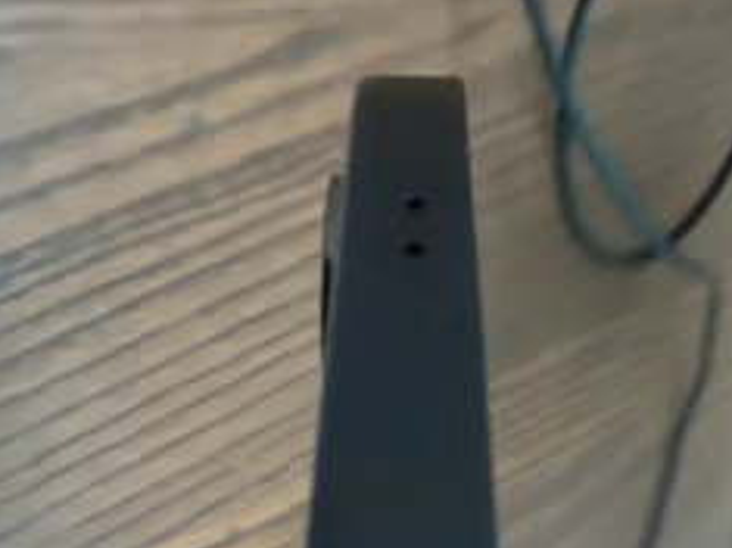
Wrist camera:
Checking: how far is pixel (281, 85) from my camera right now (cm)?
24.7

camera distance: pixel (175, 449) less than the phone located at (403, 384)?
no

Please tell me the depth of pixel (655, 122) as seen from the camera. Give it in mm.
396

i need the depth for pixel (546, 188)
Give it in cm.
34.6

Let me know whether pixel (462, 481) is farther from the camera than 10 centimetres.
no

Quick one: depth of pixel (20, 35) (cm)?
19.3

